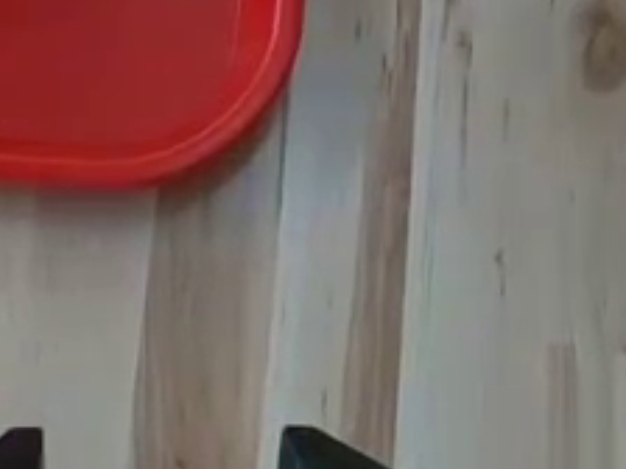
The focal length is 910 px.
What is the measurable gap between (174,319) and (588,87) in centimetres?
16.9

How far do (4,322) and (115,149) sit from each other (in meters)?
0.074

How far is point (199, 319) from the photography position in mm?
314

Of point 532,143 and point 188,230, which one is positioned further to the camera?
point 532,143

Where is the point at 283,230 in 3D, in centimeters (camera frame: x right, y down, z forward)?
(-1.2, -0.1, 32.7)

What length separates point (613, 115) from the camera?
35.6cm

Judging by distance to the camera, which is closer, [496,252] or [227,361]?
[227,361]

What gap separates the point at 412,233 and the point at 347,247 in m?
0.023

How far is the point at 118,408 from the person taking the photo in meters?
0.301

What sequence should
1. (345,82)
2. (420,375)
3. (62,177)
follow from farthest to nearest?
(345,82) → (420,375) → (62,177)

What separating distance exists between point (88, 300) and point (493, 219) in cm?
14.4

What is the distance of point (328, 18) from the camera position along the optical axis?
13.89 inches

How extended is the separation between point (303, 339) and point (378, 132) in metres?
0.080

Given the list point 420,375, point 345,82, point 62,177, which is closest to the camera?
point 62,177

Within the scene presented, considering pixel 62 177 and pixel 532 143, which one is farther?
pixel 532 143

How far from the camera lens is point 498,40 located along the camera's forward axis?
0.359 meters

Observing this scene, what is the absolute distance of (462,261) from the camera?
333 millimetres

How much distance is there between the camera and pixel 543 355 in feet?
1.075

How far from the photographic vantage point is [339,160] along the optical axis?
33.8cm

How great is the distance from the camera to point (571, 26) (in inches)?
14.32

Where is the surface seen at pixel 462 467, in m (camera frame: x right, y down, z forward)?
(0.047, 0.077, 0.313)

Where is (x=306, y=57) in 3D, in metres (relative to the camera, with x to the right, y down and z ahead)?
(-0.005, -0.064, 0.347)
